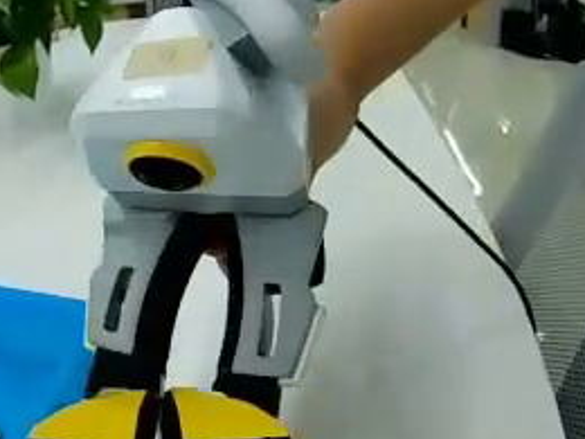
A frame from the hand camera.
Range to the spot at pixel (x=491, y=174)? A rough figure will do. Approx. 254cm
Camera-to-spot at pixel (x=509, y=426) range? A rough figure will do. Approx. 23cm
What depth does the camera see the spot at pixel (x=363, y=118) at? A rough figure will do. Approx. 64cm
